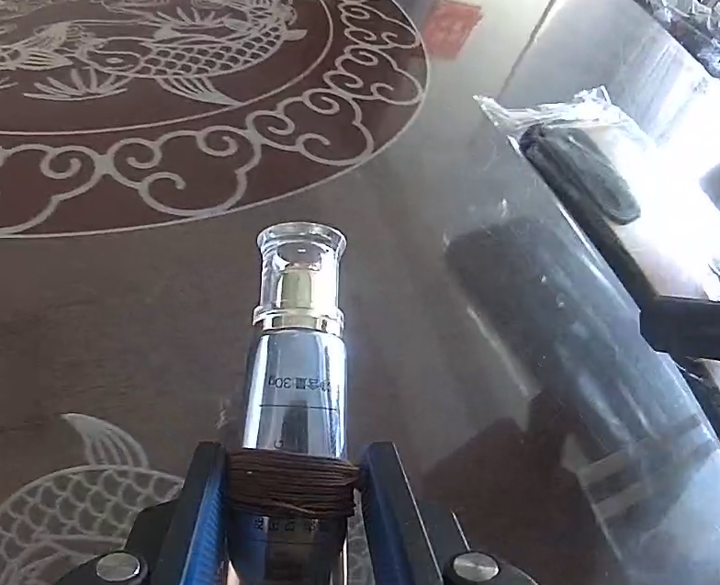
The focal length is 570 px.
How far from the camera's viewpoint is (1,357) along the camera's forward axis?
0.415ft

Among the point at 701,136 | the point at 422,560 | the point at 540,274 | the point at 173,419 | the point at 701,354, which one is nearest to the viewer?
the point at 422,560

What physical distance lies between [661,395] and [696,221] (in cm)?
7.7

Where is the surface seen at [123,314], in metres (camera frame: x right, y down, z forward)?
(-0.065, 0.006, 0.147)

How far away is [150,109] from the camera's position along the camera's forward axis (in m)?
0.196

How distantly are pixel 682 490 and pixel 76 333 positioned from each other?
212 mm

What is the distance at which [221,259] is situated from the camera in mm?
168

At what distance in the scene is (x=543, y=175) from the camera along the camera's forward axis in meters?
0.213

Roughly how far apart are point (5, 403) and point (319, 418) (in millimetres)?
81

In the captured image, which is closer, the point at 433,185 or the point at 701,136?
the point at 433,185

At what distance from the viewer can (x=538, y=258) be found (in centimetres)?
21.9

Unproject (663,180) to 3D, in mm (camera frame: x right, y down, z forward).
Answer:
(137, -51, 225)

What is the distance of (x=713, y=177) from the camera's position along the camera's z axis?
1.160 feet

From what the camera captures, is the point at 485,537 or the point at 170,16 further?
the point at 170,16

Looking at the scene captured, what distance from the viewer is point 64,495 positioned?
0.375 ft

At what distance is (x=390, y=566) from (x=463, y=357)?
0.101m

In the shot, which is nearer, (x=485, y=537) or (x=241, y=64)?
(x=485, y=537)

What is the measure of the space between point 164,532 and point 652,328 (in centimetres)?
16.6

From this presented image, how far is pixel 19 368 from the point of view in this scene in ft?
0.416

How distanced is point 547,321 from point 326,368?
113mm

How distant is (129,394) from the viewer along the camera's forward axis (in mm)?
134

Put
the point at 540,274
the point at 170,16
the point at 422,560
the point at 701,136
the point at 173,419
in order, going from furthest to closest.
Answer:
the point at 701,136 > the point at 170,16 > the point at 540,274 > the point at 173,419 > the point at 422,560

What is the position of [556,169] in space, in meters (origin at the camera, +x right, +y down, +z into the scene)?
(0.078, -0.048, 0.209)
